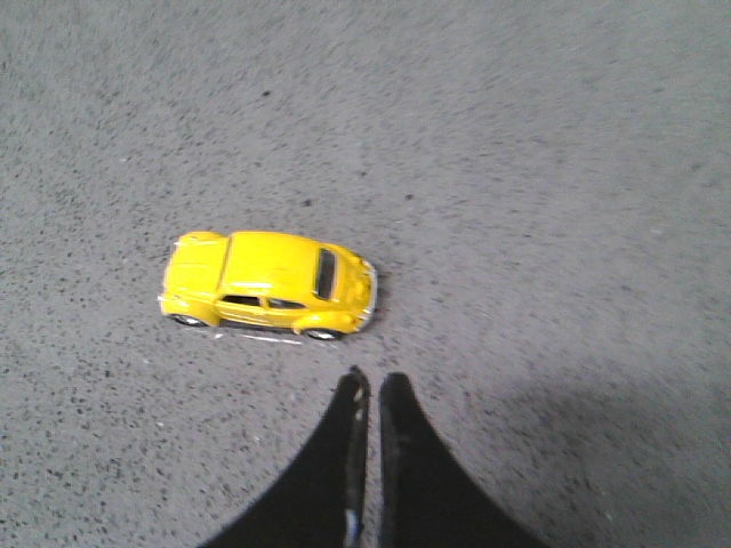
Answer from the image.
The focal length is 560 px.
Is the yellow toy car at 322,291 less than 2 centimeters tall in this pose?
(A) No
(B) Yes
A
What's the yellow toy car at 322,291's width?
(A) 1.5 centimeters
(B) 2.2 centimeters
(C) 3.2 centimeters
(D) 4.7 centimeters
D
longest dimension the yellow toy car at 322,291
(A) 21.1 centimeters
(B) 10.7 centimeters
B
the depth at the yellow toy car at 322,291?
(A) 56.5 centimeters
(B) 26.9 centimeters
B
